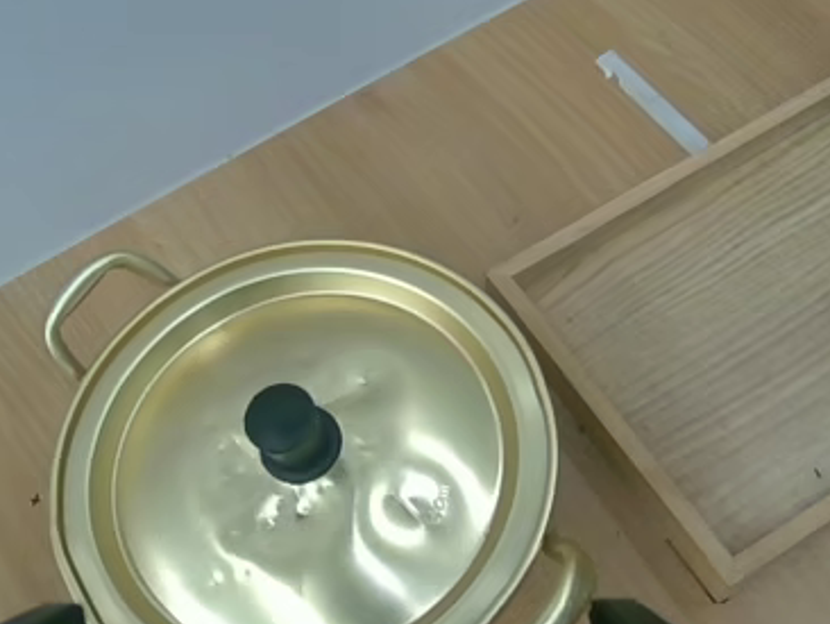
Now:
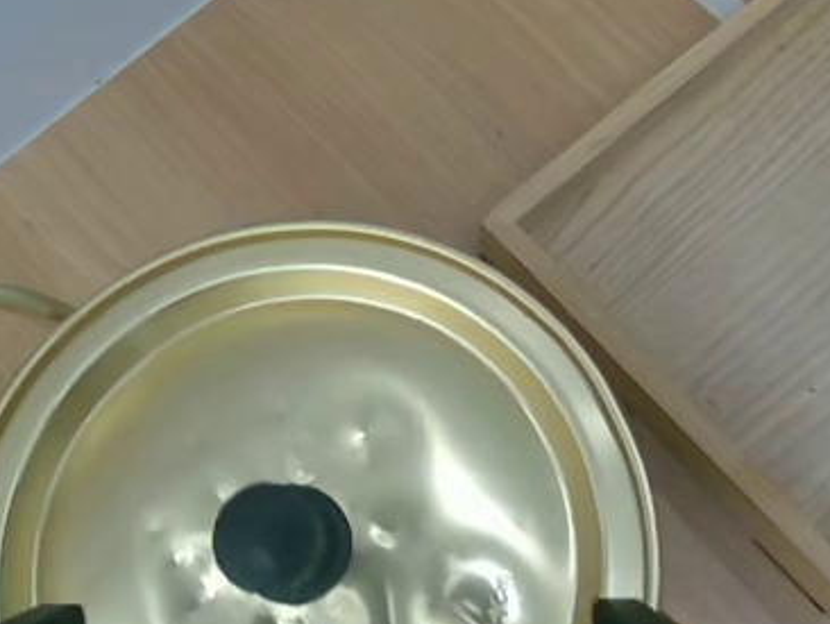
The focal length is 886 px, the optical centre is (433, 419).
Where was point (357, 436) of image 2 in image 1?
[359, 382]
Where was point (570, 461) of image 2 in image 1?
[505, 419]
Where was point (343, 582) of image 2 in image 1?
[328, 475]
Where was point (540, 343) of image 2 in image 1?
[497, 338]
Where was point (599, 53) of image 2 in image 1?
[601, 174]
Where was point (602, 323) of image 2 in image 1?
[563, 354]
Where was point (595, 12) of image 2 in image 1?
[602, 145]
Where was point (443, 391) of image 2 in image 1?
[424, 363]
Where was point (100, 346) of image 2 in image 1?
[195, 305]
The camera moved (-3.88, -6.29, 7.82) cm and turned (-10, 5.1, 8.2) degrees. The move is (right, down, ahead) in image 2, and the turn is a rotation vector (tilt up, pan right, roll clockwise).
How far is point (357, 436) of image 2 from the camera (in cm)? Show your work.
Same point in image 1: (359, 382)
Lens distortion: small
Without the rotation = (359, 382) rotated by (10, -5.1, -8.2) degrees = (260, 241)
Shift in y = 241 - 436 = -195 px
Pixels from centre = 241 - 419 = -178 px
Depth = (focal length · move down - pixels from centre · move ahead) / shift = (886 · (-6.29) - (-178) · 7.82) / (-195) = (-5572.94 - (-1391.96)) / (-195) = -4180.98 / (-195) = 21.4 cm
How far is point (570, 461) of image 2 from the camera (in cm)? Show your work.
Same point in image 1: (505, 419)
Lens distortion: small
Without the rotation = (505, 419) rotated by (10, -5.1, -8.2) degrees = (415, 259)
Shift in y = 259 - 461 = -202 px
Pixels from centre = 259 - 419 = -160 px
Depth = (focal length · move down - pixels from centre · move ahead) / shift = (886 · (-6.29) - (-160) · 7.82) / (-202) = (-5572.94 - (-1251.2)) / (-202) = -4321.74 / (-202) = 21.4 cm
